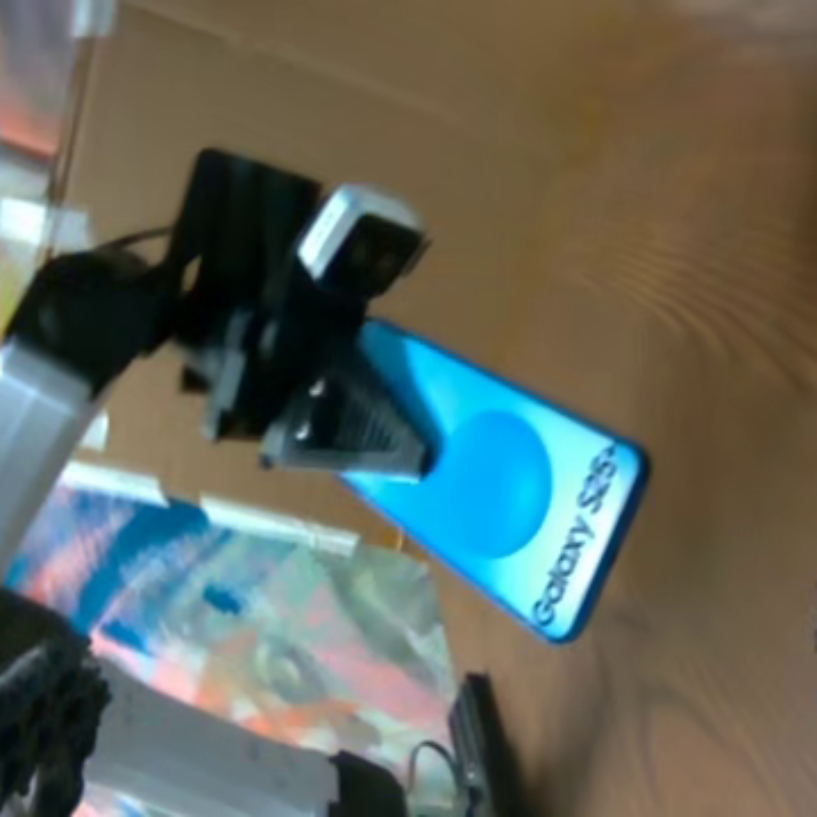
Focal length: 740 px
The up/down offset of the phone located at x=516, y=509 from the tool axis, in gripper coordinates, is 73 millimetres down.
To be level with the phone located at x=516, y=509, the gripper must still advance 155 millimetres.
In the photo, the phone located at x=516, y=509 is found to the right of the gripper.
